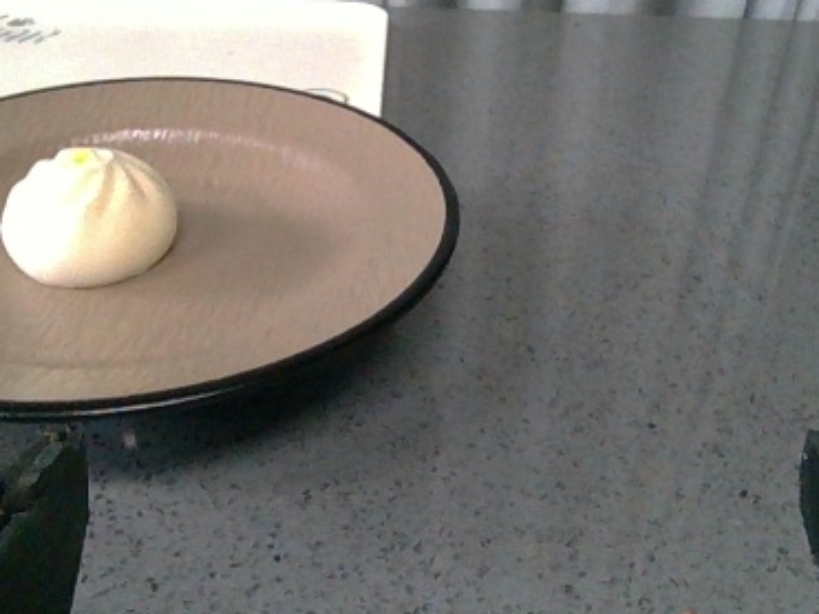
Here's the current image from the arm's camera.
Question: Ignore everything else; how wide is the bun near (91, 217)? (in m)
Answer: 0.060 m or so.

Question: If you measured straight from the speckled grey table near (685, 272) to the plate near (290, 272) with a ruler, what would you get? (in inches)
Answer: My estimate is 6.8 in.

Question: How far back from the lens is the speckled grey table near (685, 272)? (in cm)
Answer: Roughly 36.9 cm from the viewpoint.

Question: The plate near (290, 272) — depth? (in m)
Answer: Somewhere near 0.312 m.

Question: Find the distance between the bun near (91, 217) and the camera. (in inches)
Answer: Approximately 11.4 in.

